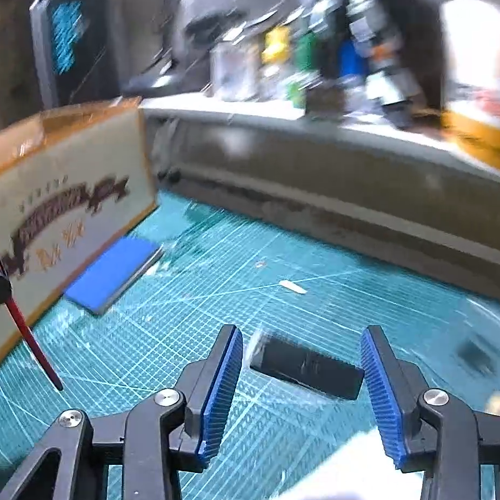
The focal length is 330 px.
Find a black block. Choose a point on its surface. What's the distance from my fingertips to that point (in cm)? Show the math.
Where the fingertips would meet: pixel (302, 342), depth ≈ 12.9 cm
Black block: pixel (307, 368), depth ≈ 12.1 cm
Forward = object depth - fingertip depth = 12.1 - 12.9 = -0.8 cm
Right of the fingertips ≈ 0.2 cm
Down from the fingertips ≈ 0.8 cm
Straight-line distance = √(forward² + right² + down²) = √((-0.8)² + 0.2² + 0.8²) = 1.1 cm
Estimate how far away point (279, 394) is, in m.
0.226
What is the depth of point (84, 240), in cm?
31.6
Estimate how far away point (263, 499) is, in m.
0.162
